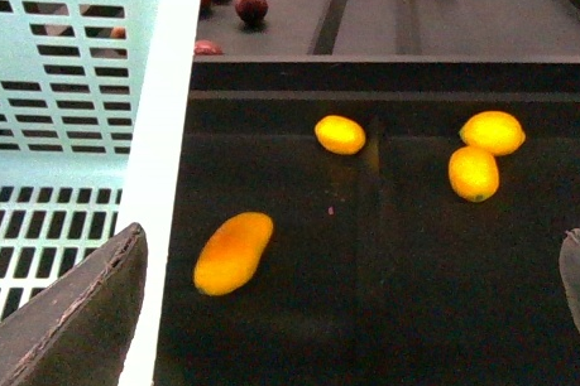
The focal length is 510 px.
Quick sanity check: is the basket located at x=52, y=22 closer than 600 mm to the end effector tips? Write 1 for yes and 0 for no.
1
